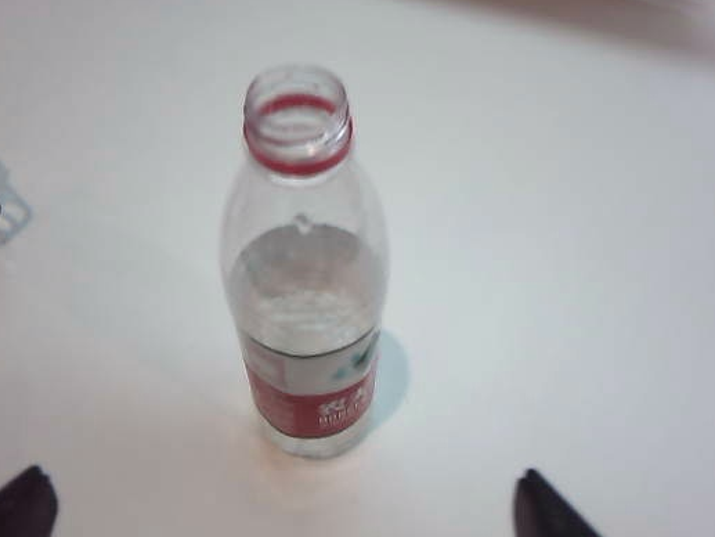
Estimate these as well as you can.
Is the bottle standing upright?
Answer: Yes, it is standing upright.
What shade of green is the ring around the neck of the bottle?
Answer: The ring around the bottle's neck is red, not green.
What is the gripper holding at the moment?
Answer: The gripper isn't holding or touching anything.
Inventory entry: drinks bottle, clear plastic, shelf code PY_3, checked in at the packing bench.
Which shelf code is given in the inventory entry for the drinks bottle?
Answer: PY_3
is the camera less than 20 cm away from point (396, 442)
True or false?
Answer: False.
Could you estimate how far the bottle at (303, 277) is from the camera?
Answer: 22.1 cm.
